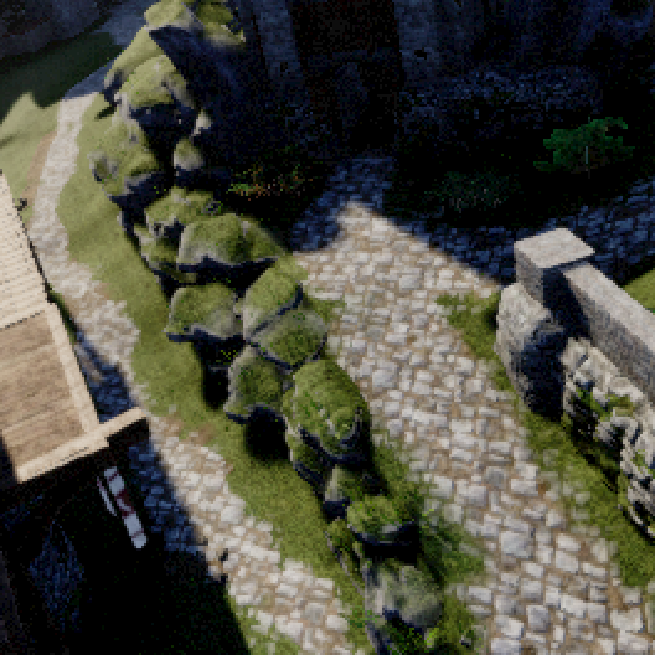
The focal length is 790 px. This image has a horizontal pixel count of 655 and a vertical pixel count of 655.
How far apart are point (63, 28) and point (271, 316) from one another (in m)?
43.2

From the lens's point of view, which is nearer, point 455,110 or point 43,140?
point 455,110

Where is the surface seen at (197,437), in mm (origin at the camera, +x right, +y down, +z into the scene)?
(-3241, 2566, 19324)

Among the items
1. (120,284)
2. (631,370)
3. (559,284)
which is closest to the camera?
(631,370)

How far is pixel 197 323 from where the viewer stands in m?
20.1

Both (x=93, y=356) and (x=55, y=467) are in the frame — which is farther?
(x=93, y=356)

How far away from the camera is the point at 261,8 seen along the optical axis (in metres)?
21.0

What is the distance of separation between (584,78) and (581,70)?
197mm

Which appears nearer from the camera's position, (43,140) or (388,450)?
(388,450)

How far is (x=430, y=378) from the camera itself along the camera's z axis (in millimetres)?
17352

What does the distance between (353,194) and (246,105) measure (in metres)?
4.31

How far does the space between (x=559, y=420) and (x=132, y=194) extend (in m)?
13.9

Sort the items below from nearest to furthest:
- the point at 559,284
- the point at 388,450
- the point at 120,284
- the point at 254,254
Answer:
the point at 559,284
the point at 388,450
the point at 254,254
the point at 120,284

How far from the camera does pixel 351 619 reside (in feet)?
50.1

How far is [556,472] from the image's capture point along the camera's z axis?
51.5 ft

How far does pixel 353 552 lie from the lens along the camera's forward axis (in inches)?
635

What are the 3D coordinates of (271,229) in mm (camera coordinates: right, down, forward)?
(-1589, -2669, 21177)

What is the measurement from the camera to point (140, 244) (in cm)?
2527

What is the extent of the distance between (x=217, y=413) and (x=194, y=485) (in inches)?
85.7

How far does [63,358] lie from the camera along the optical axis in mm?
12488

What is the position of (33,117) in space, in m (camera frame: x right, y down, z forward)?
(-16.35, -11.62, 40.90)

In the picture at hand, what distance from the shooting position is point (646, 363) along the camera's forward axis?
44.6 ft

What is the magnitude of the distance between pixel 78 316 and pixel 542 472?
558 inches
